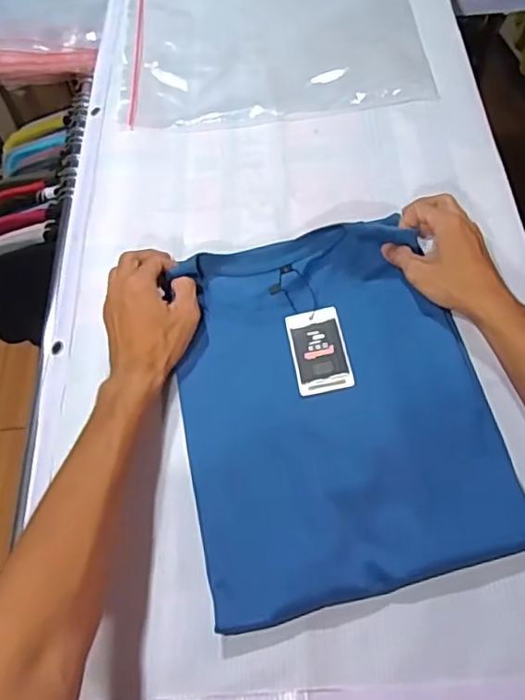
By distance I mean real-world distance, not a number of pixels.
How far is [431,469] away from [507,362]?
107mm

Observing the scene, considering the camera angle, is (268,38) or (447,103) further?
(268,38)

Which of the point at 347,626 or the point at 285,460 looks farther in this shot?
the point at 285,460

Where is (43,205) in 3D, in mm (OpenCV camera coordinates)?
(-362, -242, 1006)

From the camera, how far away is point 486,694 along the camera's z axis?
1.499 feet

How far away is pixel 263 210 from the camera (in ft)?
2.229

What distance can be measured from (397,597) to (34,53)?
0.941 metres

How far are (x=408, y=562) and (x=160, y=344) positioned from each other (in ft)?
0.890

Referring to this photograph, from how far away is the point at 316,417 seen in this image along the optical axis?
548 mm

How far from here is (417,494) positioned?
50.1 cm

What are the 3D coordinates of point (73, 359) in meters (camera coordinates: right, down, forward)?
(-0.184, 0.007, 0.607)

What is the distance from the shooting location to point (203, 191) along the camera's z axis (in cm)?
69.3

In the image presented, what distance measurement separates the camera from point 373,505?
0.505m

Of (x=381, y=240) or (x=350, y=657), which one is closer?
(x=350, y=657)

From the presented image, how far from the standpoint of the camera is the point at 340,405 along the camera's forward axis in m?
0.549

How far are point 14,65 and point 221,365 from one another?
2.339 feet

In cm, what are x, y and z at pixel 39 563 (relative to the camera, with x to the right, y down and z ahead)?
(-13.9, 13.1, 40.7)

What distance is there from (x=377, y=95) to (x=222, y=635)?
1.970 ft

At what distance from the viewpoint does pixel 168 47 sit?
78.8 centimetres

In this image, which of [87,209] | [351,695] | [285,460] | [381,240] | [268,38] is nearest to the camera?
[351,695]

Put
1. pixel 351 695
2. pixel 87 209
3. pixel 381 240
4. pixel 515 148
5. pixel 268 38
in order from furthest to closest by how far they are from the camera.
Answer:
pixel 515 148
pixel 268 38
pixel 87 209
pixel 381 240
pixel 351 695

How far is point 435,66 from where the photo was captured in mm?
732

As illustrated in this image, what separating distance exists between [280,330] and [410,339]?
123 millimetres
